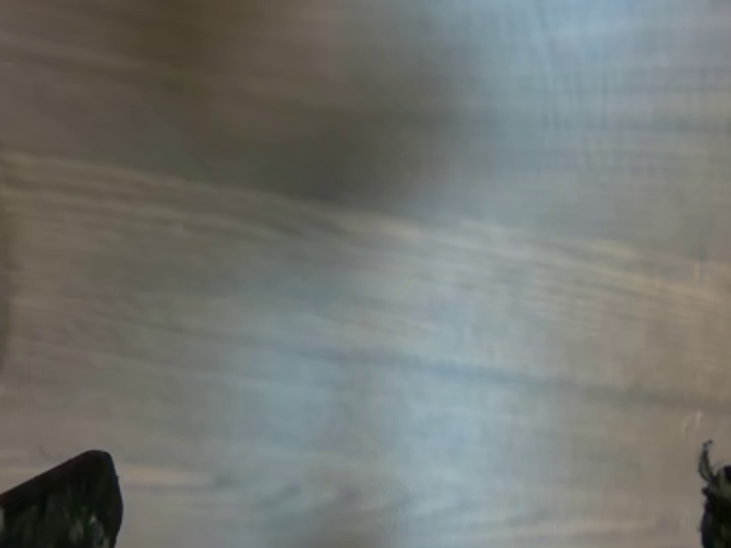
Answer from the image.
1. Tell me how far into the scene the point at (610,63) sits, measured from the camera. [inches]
approximately 9.0 in
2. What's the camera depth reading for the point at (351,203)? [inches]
approximately 10.2 in
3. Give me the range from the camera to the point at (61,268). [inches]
approximately 11.0 in
